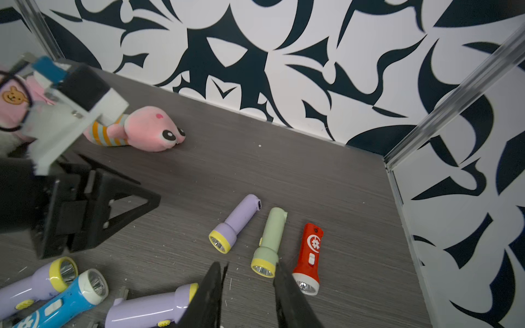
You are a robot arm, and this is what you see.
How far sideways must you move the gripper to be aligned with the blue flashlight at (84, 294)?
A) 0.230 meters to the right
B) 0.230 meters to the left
B
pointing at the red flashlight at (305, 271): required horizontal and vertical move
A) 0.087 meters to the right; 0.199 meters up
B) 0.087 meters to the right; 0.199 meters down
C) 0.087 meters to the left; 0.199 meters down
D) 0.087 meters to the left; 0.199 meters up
B
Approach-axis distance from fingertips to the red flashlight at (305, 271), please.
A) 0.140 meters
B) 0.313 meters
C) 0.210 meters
A
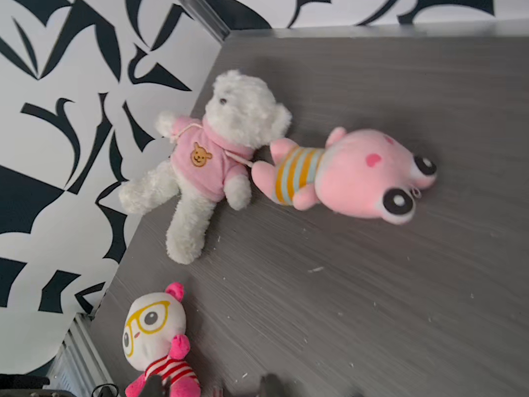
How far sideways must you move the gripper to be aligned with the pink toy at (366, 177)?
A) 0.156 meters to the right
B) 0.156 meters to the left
A
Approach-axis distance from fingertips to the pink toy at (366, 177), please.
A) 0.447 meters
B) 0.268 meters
B
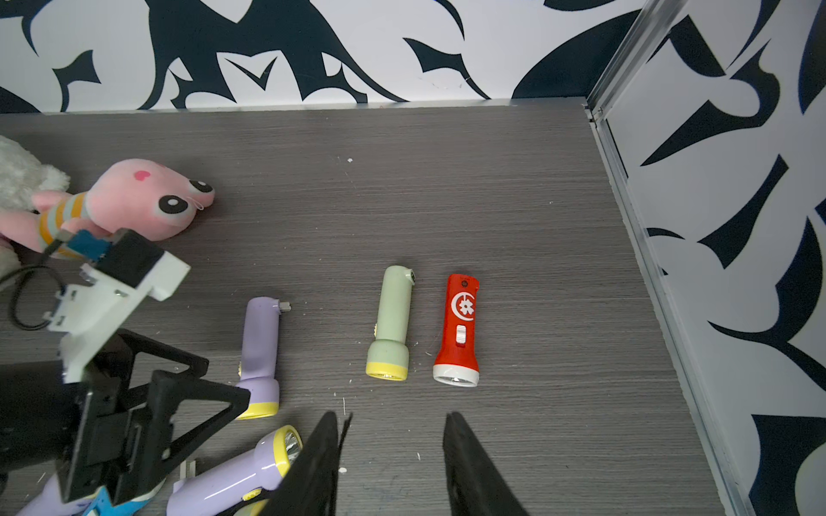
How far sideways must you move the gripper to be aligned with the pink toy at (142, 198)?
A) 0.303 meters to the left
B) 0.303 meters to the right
A
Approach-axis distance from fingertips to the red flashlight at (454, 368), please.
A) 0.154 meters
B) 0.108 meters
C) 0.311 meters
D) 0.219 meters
A
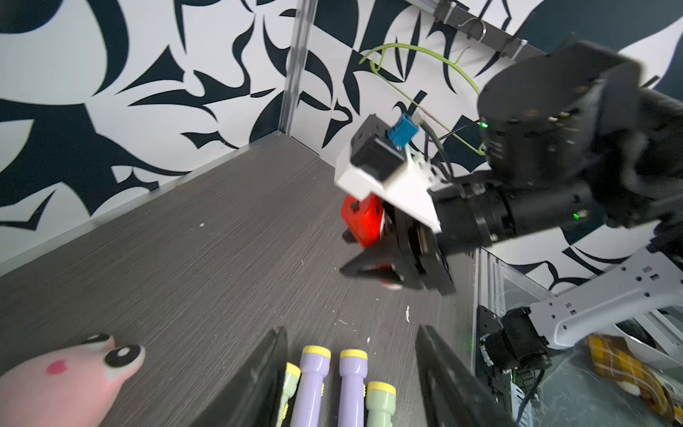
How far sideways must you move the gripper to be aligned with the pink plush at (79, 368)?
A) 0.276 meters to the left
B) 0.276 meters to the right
A
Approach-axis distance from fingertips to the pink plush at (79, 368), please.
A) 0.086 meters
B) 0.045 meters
A
